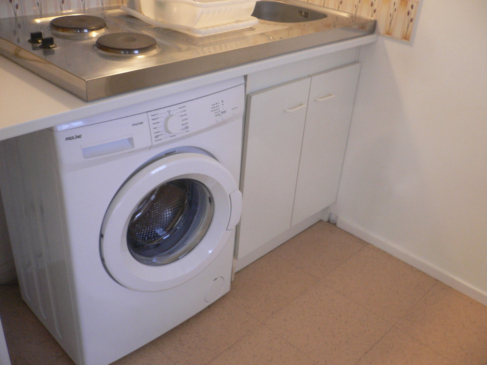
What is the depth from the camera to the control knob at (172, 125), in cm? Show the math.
Edge pixels: (172, 114), (172, 133)
True size across the view ≈ 5.1 cm
Apparent size = 133 - 114 = 19 px
Focal length ≈ 490 px
Depth = focal length * true size / apparent size = 490 * 5.1 / 19 = 131.5 cm
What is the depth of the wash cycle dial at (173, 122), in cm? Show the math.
Edge pixels: (172, 114), (172, 133)
True size across the view ≈ 5.1 cm
Apparent size = 133 - 114 = 19 px
Depth = focal length * true size / apparent size = 490 * 5.1 / 19 = 131.5 cm
